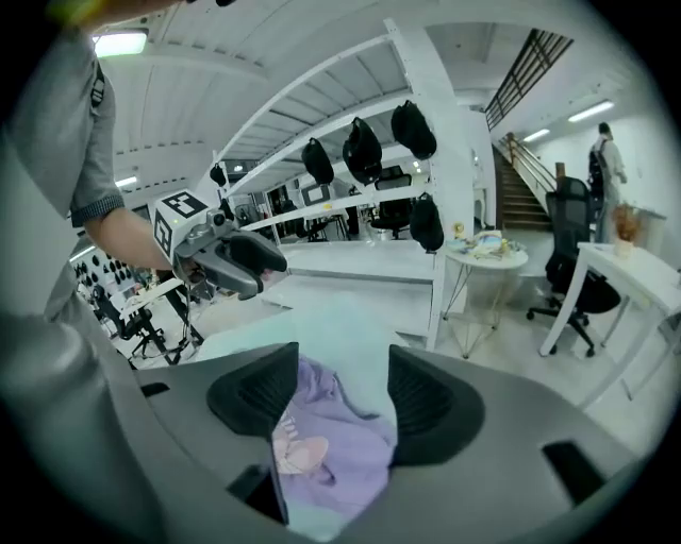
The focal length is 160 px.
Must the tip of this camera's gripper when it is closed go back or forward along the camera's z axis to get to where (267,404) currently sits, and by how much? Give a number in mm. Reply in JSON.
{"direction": "back", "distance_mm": 44}

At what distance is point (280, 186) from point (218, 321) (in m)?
1.94

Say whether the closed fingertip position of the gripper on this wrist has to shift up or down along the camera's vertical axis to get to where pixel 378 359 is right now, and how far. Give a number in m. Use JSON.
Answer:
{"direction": "down", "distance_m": 0.159}

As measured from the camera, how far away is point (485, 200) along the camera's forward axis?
6.947 ft

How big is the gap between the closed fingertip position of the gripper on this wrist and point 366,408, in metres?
0.25

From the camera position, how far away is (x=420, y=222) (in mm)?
628

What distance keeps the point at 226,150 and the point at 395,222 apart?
6.397 feet

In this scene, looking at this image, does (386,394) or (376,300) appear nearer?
(386,394)

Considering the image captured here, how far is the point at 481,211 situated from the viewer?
223.1 centimetres

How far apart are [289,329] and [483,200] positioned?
3401 mm

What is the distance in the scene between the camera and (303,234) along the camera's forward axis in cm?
314.2

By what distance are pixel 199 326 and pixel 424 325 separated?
2670 mm

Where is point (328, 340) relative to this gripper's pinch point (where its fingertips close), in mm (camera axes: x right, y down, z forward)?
(-32, 151, 322)

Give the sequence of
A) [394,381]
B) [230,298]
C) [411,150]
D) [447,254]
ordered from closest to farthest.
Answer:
[394,381] → [411,150] → [447,254] → [230,298]

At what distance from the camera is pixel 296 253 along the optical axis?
1.58 metres

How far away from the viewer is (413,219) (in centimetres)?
64.8

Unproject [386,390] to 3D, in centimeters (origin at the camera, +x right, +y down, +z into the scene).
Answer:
(8.8, 24.0, 26.5)

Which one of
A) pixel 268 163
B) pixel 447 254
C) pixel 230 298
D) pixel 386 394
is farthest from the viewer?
pixel 230 298

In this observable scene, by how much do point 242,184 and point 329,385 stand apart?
1.59 m

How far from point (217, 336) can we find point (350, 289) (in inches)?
49.60

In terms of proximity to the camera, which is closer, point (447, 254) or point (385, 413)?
point (385, 413)

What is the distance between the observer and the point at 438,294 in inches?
30.86

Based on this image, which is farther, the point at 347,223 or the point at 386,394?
the point at 347,223

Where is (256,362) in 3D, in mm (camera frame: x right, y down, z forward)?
(-38, 43, 61)

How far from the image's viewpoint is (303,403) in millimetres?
263

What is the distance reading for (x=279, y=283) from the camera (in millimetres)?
2145

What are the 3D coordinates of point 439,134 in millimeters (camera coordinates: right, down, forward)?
(620, -849, 743)
